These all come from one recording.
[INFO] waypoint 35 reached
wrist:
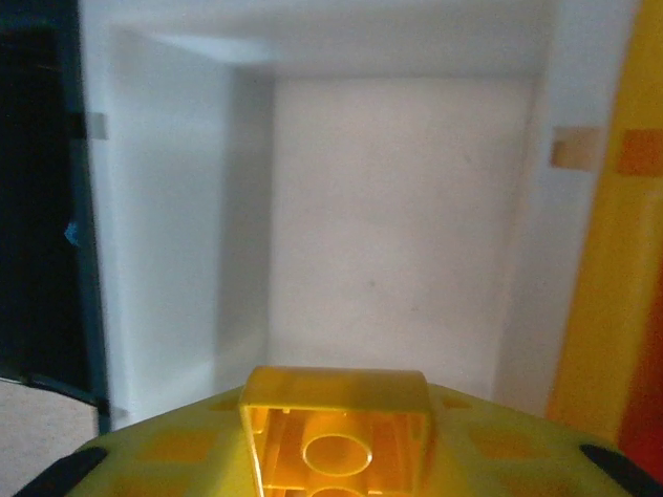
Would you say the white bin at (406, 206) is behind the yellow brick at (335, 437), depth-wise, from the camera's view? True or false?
true
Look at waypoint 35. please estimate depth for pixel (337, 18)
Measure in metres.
0.098m
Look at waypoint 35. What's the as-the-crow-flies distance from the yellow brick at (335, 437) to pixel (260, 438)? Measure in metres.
0.014m
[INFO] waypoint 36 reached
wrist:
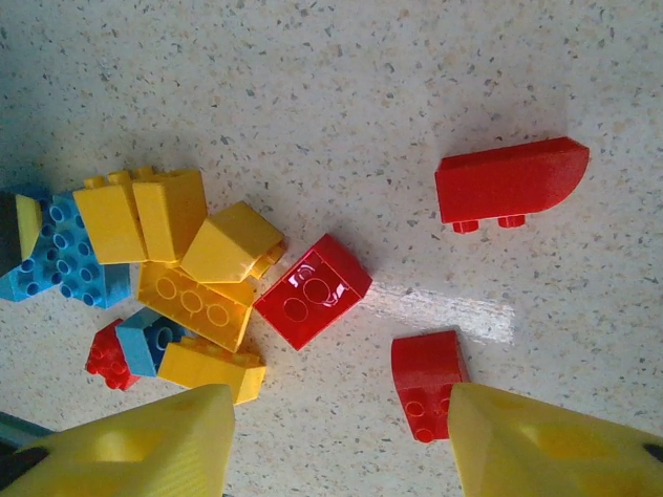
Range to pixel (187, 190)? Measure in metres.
0.198m
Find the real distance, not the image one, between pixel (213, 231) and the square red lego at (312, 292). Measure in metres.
0.051m
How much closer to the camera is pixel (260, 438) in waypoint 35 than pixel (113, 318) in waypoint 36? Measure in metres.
0.193m
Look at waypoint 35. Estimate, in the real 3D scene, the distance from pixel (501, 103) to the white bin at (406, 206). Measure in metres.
0.047m
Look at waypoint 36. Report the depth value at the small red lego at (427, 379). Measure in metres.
0.187m
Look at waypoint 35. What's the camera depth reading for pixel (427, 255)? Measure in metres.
0.156m
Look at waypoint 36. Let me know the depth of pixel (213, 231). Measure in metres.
0.180m
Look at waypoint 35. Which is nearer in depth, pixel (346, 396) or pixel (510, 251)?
pixel (346, 396)
